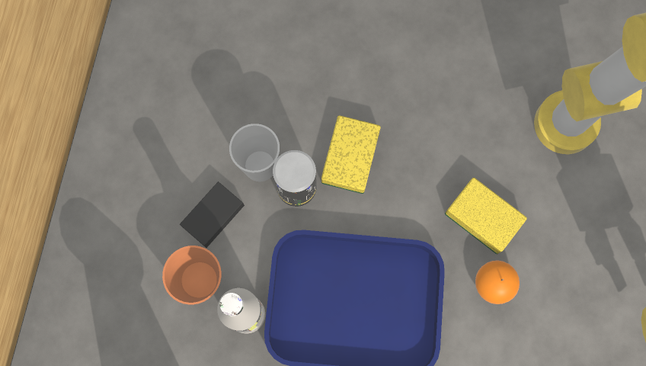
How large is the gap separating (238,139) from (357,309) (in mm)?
333

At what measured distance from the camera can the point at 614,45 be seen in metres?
1.402

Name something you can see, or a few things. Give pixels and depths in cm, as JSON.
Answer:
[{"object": "cup", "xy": [254, 151], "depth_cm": 135.2}, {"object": "can", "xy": [295, 178], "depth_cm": 122.5}]

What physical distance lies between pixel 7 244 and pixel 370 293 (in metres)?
0.564

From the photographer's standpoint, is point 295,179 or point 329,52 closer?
point 295,179

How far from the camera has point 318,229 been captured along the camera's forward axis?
1.331 metres

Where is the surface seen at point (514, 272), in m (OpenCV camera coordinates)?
(0.299, 0.140, 1.263)

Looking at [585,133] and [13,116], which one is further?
[585,133]

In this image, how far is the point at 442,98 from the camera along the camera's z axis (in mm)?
1381

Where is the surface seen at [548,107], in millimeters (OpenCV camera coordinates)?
(373, -126, 1341)

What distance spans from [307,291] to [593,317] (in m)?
0.461

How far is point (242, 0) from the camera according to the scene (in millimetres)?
1420

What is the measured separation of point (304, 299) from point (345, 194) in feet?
0.611

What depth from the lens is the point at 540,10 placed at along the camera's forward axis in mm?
1416

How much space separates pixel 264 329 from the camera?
126.2 cm

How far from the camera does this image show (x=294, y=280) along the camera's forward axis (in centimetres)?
130.9

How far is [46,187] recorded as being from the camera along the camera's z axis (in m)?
1.321

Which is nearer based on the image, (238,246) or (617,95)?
(617,95)
